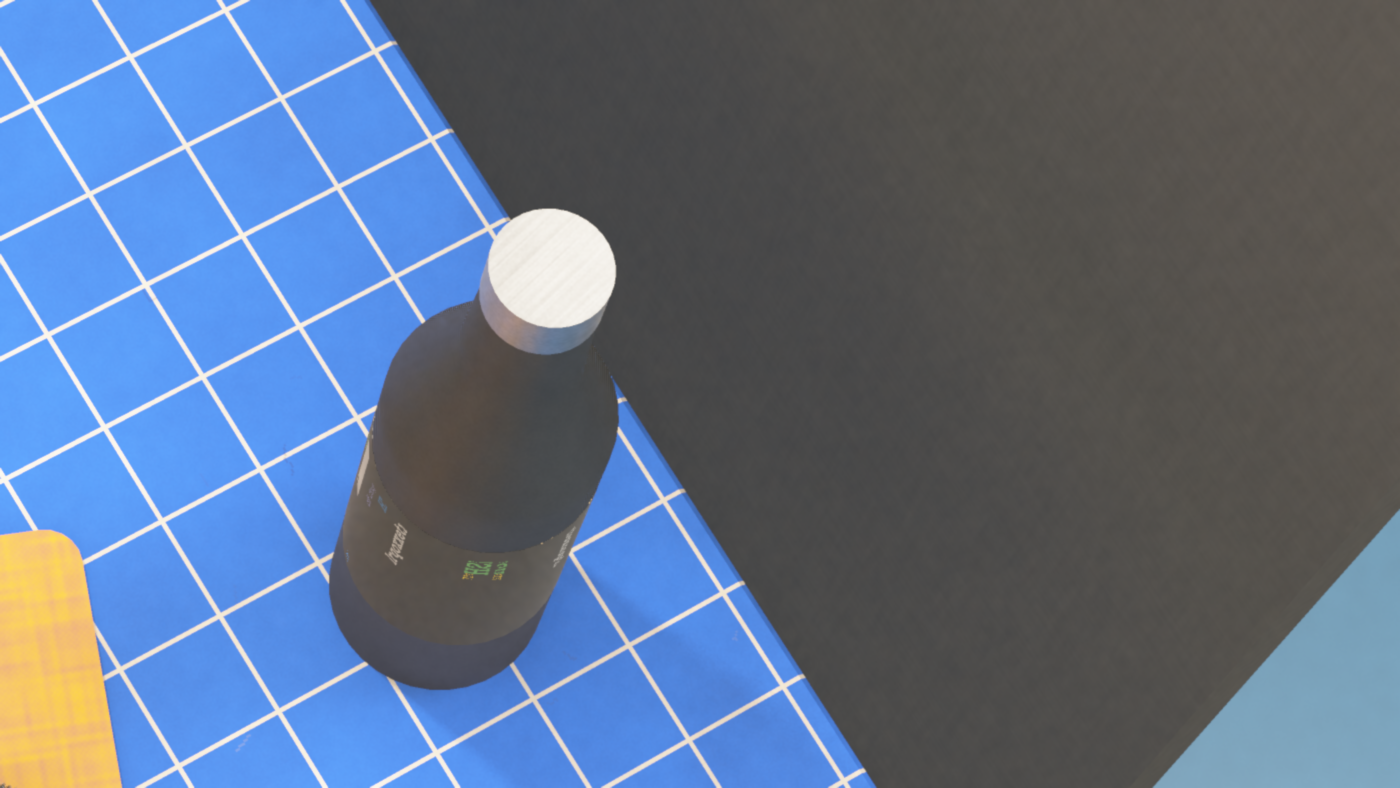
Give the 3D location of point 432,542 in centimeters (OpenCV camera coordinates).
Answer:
(-6.8, 3.8, 123.2)

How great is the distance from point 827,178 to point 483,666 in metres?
0.276

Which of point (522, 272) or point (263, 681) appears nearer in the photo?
point (522, 272)

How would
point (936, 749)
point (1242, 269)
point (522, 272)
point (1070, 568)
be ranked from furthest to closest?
point (936, 749), point (1070, 568), point (1242, 269), point (522, 272)

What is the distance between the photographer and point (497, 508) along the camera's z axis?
1204 millimetres

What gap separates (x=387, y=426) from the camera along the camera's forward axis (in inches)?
47.67

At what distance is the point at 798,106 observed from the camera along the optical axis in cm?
153.1

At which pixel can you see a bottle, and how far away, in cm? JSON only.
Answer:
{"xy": [481, 463], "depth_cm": 119.2}

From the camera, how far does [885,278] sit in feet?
5.037

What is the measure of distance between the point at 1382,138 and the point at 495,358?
9.16 inches

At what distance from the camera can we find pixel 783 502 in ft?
5.620

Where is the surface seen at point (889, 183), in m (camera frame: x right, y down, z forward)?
(0.058, -0.065, 1.497)

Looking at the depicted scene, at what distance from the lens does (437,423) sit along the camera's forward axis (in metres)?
1.192

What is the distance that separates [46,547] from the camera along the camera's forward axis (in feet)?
4.362

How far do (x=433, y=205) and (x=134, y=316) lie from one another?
9.2 centimetres

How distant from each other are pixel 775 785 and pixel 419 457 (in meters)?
0.190

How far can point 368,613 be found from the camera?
1.304m

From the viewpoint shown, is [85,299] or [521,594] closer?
[521,594]
